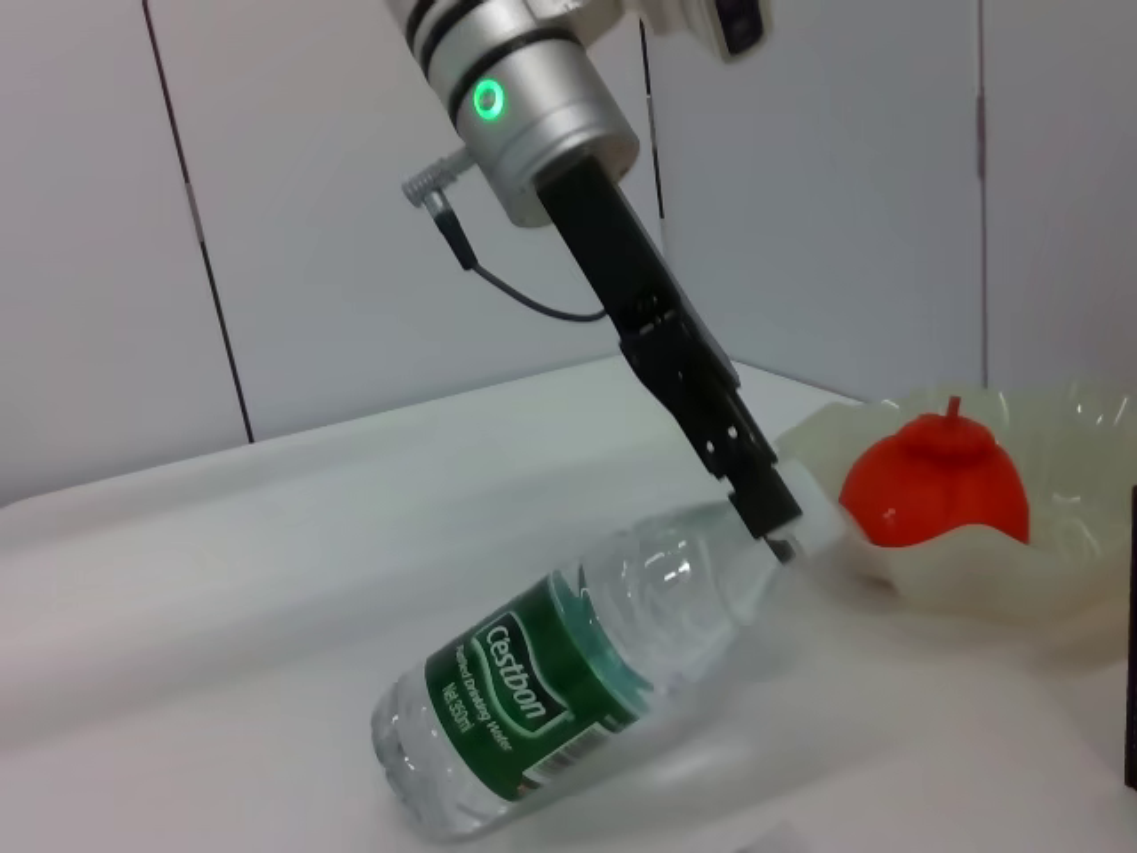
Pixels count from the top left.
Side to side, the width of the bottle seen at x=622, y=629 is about 2.2 in.
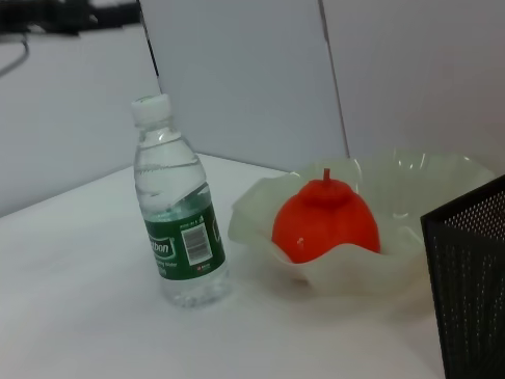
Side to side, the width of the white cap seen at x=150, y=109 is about 0.8 in.
